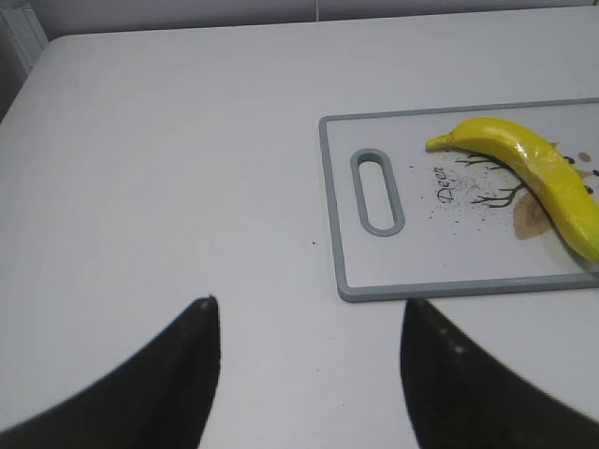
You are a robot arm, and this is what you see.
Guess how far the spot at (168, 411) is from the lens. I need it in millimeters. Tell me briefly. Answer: The distance between the lens and the spot at (168, 411) is 82 mm.
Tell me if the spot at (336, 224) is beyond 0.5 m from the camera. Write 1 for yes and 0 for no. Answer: 0
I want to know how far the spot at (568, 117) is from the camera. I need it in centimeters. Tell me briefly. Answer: Measured from the camera, the spot at (568, 117) is 49.2 cm away.
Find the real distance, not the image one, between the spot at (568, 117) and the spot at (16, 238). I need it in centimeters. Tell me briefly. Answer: Straight-line distance, the spot at (568, 117) to the spot at (16, 238): 56.1 cm.
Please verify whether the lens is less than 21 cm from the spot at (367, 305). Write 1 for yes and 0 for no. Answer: 0
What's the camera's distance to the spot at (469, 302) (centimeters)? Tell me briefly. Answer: The distance from the camera to the spot at (469, 302) is 36.6 cm.
